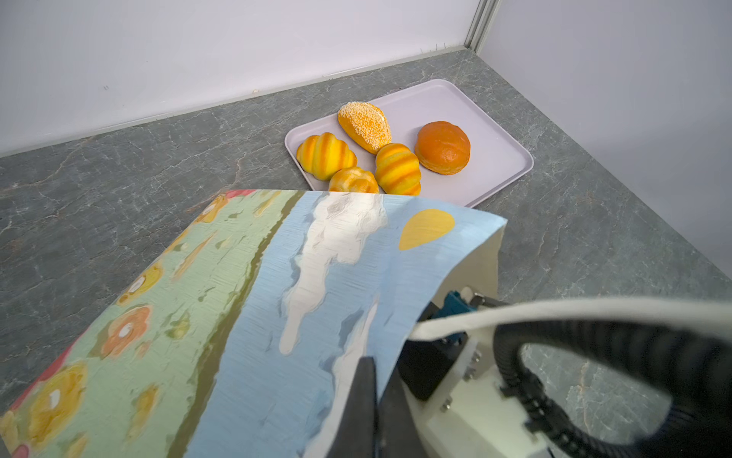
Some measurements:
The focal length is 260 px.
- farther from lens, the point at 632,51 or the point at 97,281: The point at 632,51
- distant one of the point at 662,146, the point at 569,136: The point at 569,136
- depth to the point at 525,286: 36.1 cm
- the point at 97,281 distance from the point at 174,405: 26.9 cm
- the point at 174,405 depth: 14.4 cm
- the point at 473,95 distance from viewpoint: 56.6 cm
